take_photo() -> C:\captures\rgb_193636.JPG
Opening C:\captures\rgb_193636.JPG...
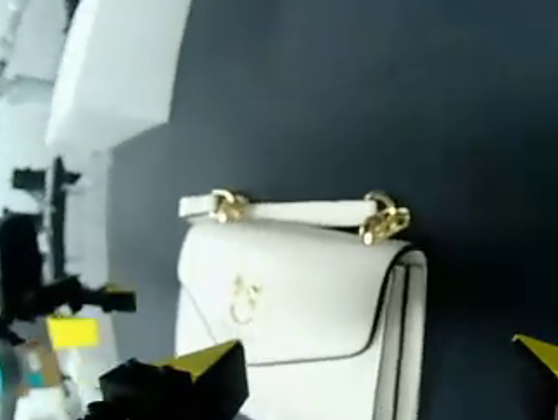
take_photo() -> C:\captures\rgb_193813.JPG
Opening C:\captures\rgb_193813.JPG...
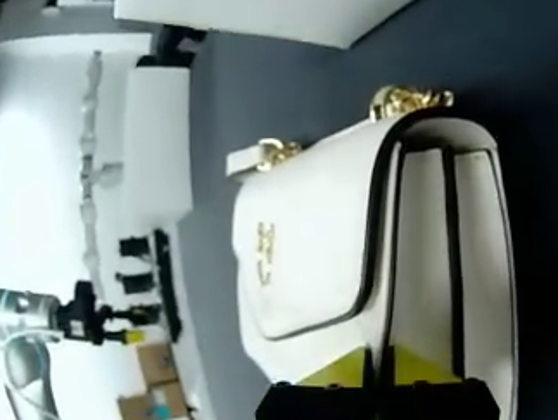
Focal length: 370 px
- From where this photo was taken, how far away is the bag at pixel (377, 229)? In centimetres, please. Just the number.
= 10.8
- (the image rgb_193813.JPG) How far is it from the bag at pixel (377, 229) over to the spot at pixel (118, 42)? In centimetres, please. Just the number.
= 364.4
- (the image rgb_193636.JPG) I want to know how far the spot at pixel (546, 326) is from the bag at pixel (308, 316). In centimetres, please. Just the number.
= 13.0
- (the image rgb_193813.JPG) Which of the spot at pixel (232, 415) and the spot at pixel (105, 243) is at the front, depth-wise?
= spot at pixel (232, 415)
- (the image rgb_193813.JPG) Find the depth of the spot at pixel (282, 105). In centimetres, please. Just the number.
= 31.8
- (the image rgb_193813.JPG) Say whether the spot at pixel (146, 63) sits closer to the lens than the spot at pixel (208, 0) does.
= nope
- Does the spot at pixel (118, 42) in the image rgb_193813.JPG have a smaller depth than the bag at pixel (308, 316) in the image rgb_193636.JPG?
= nope
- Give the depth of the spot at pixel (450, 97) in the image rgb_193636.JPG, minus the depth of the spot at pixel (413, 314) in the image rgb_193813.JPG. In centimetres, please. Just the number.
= 8.5
